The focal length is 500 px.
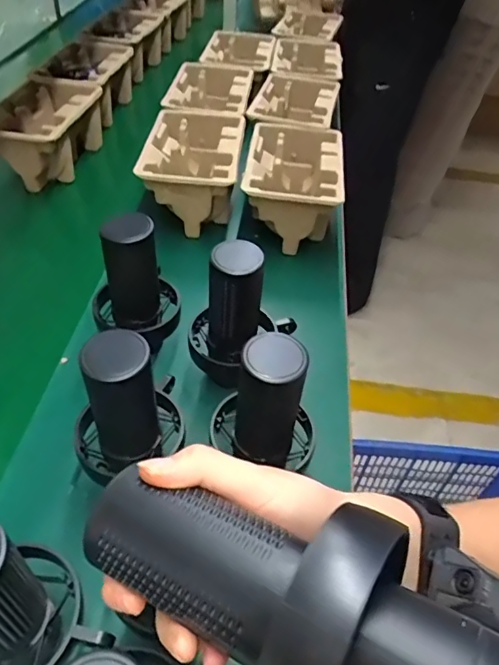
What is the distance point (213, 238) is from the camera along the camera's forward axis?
807mm

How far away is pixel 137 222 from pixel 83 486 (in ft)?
0.87

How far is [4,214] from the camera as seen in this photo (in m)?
0.86

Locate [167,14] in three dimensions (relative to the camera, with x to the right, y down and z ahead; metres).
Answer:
(-0.190, -0.732, 1.155)

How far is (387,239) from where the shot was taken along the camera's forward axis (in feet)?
5.88

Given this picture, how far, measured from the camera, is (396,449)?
103.4 cm

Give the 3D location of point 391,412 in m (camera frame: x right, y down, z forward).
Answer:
(0.422, 0.239, 1.492)

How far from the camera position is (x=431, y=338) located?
1.81 meters

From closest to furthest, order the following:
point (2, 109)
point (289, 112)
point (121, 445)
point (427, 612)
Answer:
point (427, 612)
point (121, 445)
point (2, 109)
point (289, 112)

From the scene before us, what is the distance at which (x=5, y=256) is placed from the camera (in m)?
0.86

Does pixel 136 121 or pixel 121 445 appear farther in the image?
pixel 136 121

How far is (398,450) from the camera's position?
103.7 cm

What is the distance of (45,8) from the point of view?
1.36 m

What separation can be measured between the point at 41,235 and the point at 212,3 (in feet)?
3.77

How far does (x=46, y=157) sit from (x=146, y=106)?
45.7 centimetres

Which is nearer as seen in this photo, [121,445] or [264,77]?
[121,445]

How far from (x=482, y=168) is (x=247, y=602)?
8.104 ft

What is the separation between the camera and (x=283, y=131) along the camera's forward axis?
0.81 m

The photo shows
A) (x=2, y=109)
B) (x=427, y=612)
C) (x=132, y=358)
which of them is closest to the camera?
(x=427, y=612)

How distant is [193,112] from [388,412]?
1027mm

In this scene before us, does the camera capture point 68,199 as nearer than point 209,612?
No

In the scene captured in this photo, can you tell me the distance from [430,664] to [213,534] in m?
0.09

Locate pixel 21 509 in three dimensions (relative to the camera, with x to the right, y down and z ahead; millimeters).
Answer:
(-213, 166, 470)
